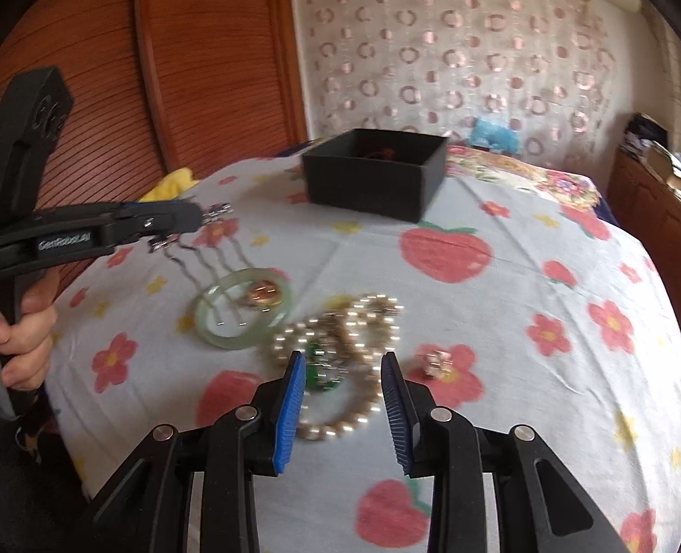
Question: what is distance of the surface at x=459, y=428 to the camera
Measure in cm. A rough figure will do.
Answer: Close to 6 cm.

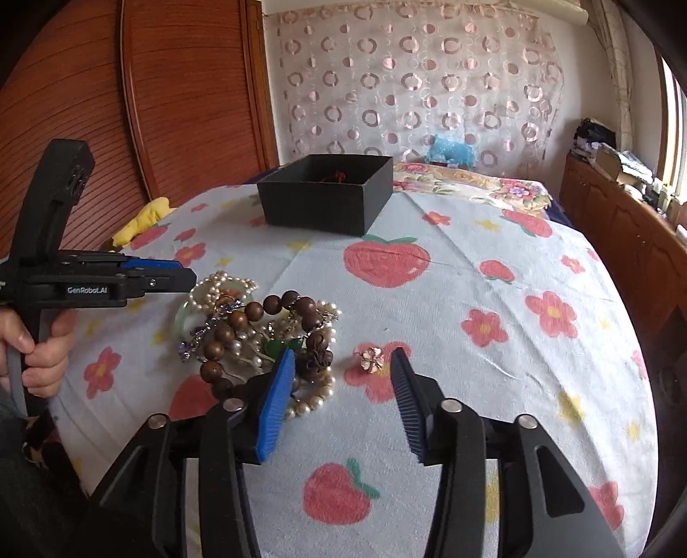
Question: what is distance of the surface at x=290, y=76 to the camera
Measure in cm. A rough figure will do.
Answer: Close to 166 cm.

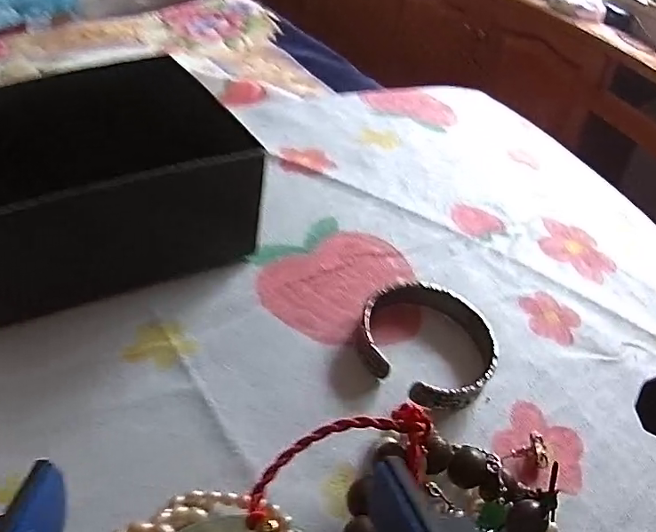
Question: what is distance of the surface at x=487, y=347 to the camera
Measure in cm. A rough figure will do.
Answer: Close to 23 cm.

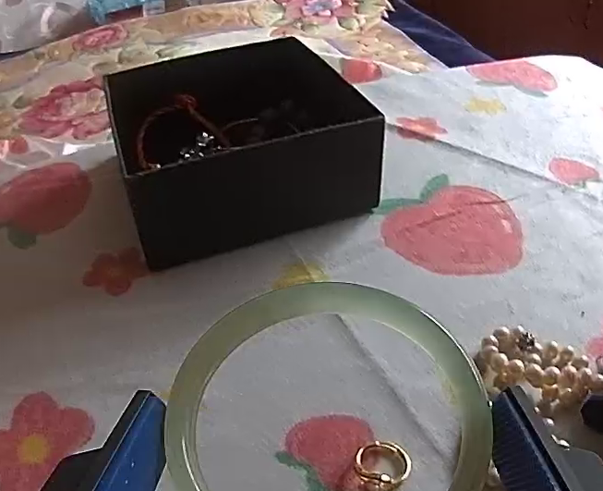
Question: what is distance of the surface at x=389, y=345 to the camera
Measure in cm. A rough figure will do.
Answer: Close to 23 cm.

